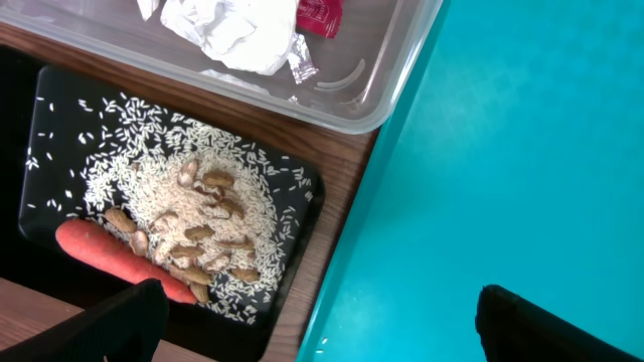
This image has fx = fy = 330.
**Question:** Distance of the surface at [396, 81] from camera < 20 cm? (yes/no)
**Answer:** Yes.

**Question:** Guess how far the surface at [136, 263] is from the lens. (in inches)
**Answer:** 11.3 in.

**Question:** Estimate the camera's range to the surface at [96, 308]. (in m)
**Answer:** 0.073 m from the camera.

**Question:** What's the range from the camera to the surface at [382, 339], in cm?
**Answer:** I'd estimate 29.8 cm.

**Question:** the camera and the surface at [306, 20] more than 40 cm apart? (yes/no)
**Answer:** No.

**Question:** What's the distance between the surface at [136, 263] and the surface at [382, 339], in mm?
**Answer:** It comes to 232 mm.

